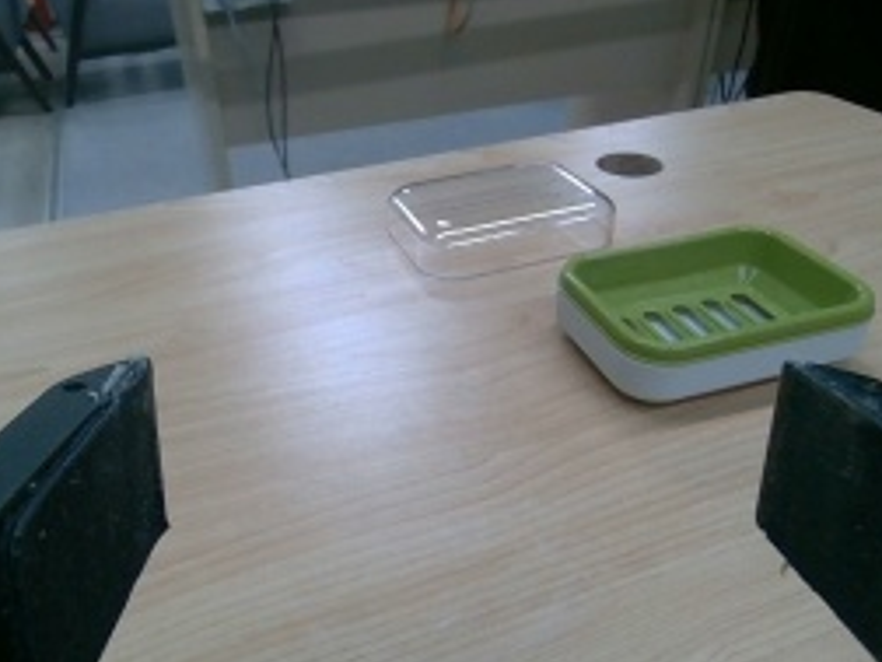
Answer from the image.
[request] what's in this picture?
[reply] a green and white soap dish and a clear plastic cover sit on a light wood table, with two dark gripper jaws in the foreground.
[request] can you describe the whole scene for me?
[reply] a light wood-grain table fills most of the view, with a green and white slotted soap dish on the right and a clear plastic cover a bit further back. two dark gripper jaws stick in from the left and right edges. behind the table there's a pale panel, some hanging cables and a bit of floor.
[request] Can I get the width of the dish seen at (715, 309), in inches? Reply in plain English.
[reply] About 5.5 in.
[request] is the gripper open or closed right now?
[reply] it's open, with a wide gap between the two jaws.
